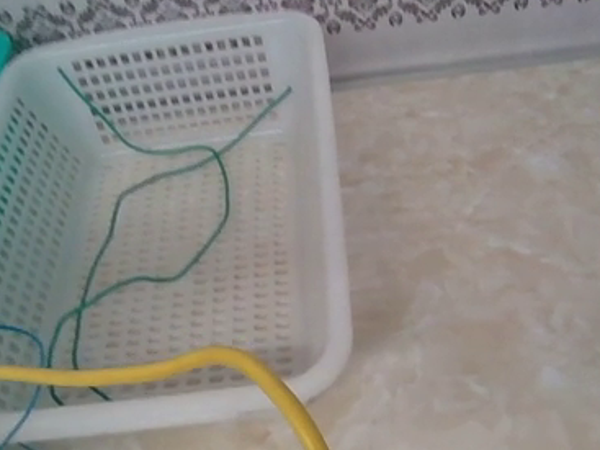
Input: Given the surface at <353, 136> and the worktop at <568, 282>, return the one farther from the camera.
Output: The surface at <353, 136>
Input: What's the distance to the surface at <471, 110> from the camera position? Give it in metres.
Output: Approximately 0.587 metres
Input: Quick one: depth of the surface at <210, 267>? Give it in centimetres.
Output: Approximately 50.7 centimetres
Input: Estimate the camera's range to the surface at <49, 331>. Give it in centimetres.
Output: Approximately 48.6 centimetres
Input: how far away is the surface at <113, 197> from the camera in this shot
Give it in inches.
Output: Approximately 22.5 inches
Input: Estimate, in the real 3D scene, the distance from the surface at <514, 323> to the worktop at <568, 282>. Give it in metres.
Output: Approximately 0.054 metres
